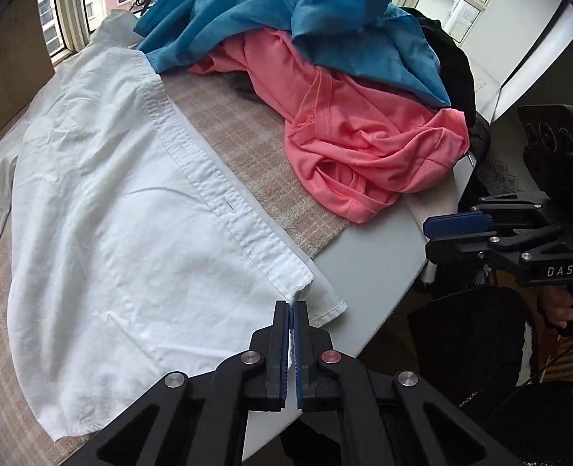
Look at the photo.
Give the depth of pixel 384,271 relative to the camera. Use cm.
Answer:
17.4
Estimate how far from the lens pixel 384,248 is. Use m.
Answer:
0.182
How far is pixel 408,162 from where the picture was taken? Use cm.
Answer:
16.7
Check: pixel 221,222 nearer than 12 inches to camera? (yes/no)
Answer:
yes
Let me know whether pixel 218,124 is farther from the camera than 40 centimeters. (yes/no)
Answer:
no
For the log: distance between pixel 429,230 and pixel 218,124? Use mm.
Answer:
192
